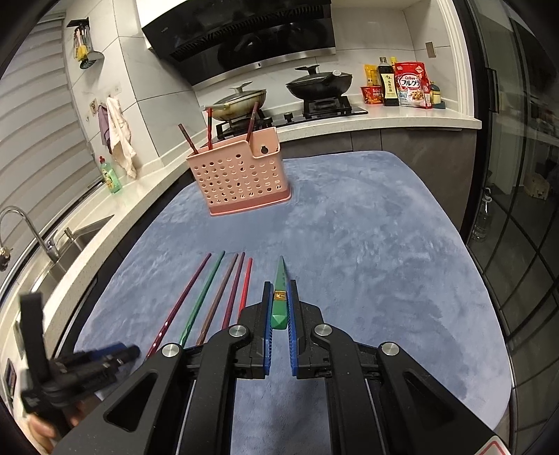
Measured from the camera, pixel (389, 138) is 0.694 meters away.
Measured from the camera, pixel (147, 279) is 0.346 meters away.
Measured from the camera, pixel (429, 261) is 0.240 meters away.
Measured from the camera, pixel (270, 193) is 0.434 meters away.
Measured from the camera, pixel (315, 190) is 0.447 meters away.
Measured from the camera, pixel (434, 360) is 0.148 meters away.
